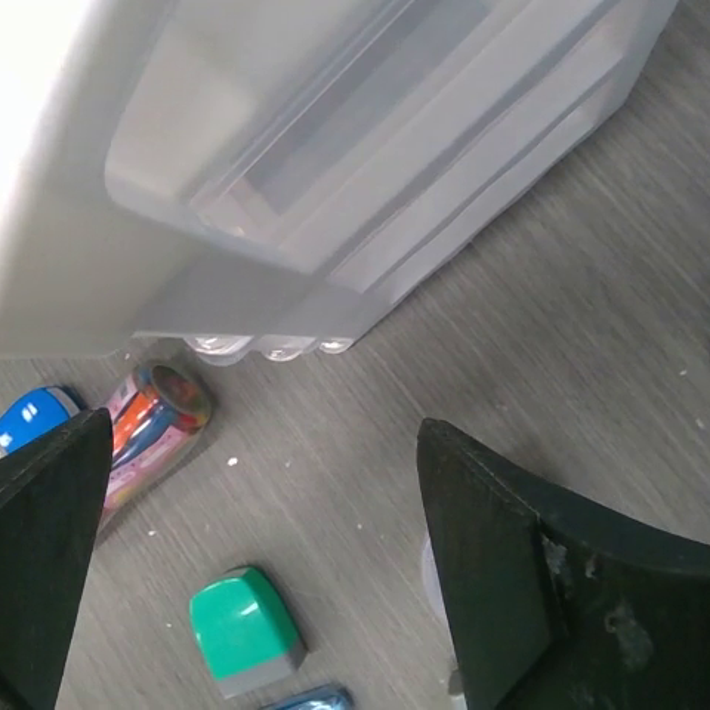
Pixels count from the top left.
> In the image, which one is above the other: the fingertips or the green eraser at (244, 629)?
the fingertips
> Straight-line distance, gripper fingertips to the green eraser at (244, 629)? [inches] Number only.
7.5
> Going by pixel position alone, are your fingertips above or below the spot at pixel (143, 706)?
above
